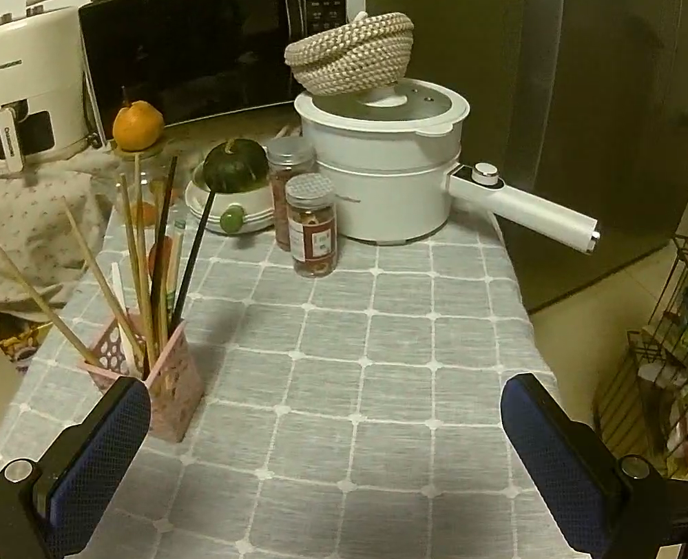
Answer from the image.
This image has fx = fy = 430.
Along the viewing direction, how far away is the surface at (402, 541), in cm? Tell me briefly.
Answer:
The surface at (402, 541) sits 29.3 cm from the camera.
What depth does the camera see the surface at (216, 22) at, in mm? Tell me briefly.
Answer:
Along the camera's viewing axis, the surface at (216, 22) is 563 mm out.
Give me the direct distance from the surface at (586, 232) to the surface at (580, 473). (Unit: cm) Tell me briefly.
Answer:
Measured point to point, the surface at (586, 232) and the surface at (580, 473) are 44.7 cm apart.
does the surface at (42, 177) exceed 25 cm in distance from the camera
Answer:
yes
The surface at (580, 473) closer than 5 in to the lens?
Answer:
yes
